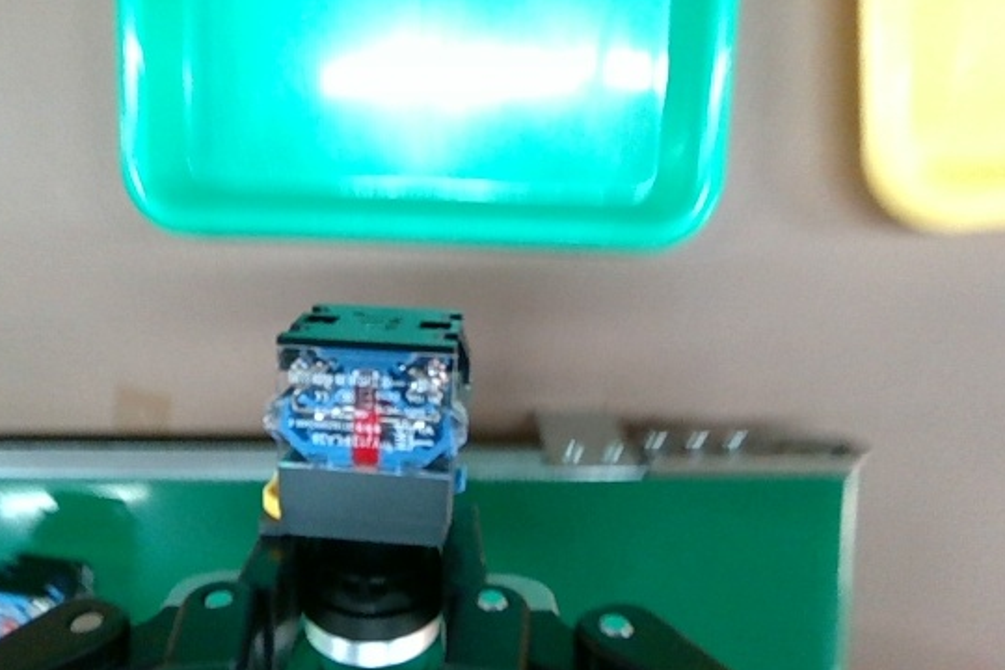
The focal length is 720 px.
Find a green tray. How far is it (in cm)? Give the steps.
Position in the image: (430, 40)
Edges: (120, 42), (732, 42)
Apparent size = 732 − 120 = 612 px
Actual size ≈ 25.0 cm
Depth = focal length × actual size ÷ apparent size = 720 × 25.0 ÷ 612 = 29.4 cm
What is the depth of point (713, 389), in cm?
32.6
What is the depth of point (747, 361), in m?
0.323
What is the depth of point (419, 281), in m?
0.331
